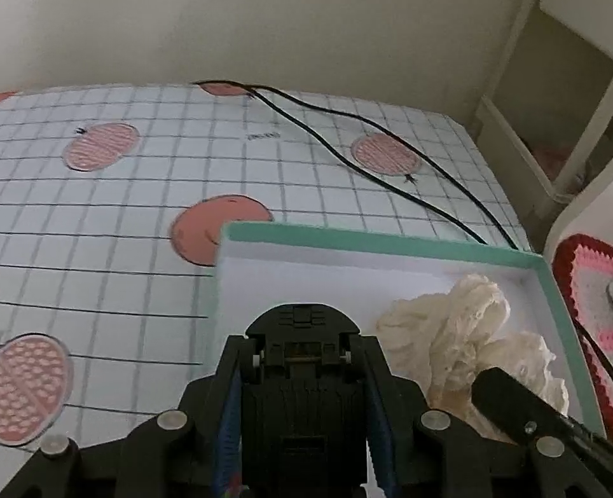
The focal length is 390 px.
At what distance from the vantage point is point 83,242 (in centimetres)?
23.1

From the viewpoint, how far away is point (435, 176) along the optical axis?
344 millimetres

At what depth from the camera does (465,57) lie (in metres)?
0.442

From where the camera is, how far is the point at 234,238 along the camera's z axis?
0.745ft

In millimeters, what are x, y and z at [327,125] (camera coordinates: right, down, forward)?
(21, -119, 364)

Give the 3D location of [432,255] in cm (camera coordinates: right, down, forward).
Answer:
(8.4, 0.5, 25.2)

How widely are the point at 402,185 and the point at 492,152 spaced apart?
0.755 ft

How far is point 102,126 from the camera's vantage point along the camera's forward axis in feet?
1.029

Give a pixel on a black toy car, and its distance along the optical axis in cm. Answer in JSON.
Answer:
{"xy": [301, 421], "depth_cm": 8.5}

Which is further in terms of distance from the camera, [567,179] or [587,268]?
[567,179]

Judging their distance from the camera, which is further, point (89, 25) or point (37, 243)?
point (89, 25)

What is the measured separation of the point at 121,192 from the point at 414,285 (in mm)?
218

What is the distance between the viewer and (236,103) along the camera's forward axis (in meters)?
0.366

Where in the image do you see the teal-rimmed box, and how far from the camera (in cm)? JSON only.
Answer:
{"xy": [552, 294], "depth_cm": 23.6}

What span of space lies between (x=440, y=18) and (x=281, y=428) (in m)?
0.489

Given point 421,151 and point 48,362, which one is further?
point 421,151

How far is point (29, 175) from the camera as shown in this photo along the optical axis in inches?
10.27

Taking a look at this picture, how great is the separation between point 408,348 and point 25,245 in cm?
25.3

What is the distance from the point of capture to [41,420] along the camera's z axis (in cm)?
15.5

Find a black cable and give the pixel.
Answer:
(357, 168)
